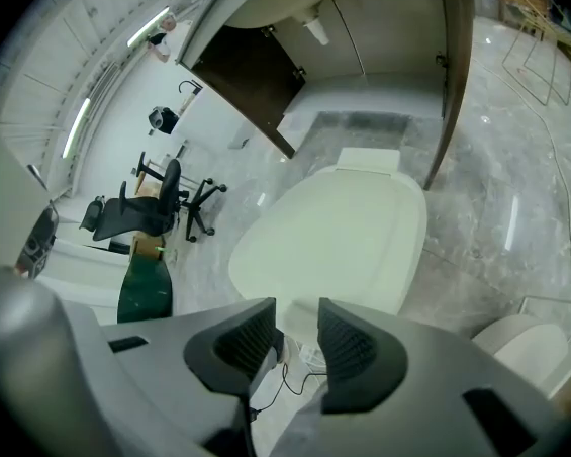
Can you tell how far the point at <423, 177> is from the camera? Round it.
It's roughly 0.4 metres from the lens.
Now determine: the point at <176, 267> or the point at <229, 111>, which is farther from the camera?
The point at <176, 267> is the more distant one.
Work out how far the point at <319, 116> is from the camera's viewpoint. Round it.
The depth is 0.8 metres.
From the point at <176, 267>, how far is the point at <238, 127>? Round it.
About 1.8 metres apart.
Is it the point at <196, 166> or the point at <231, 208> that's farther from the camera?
The point at <196, 166> is further away.
